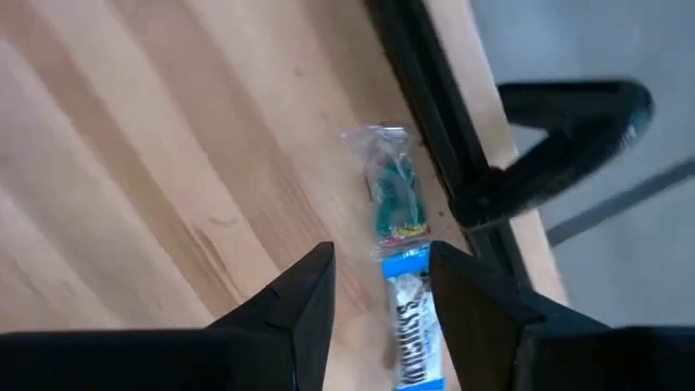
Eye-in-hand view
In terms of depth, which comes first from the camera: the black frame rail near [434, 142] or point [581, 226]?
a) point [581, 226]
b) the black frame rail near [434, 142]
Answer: b)
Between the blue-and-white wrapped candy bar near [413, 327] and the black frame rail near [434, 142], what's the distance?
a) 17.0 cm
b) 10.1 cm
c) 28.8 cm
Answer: b)
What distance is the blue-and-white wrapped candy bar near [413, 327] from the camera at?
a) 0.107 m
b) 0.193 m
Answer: b)
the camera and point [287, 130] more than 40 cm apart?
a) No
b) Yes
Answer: a)
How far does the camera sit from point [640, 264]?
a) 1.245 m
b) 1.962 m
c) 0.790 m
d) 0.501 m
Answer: a)
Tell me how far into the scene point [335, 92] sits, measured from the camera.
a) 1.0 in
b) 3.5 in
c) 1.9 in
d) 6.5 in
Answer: d)
